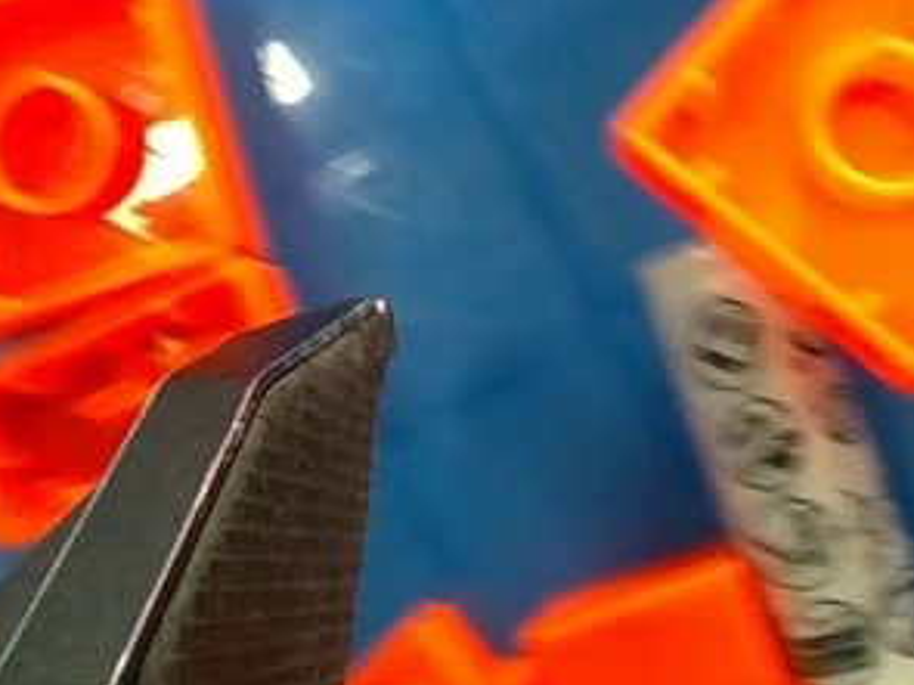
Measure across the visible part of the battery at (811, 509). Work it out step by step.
Physical size ≈ 1.5 cm
Endpoints: (731, 541), (884, 482)
Apparent size = √((884 - 731)² + (541 - 482)²) = 164 px
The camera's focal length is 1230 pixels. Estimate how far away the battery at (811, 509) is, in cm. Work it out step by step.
Distance = focal length × physical size / apparent size = 1230 × 1.5 / 164 = 11.2 cm
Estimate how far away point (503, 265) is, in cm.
12.3
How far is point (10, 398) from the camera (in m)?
0.11
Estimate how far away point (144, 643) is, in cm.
6.1
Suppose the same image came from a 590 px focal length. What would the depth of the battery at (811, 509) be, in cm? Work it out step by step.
Distance = focal length × physical size / apparent size = 590 × 1.5 / 164 = 5.4 cm
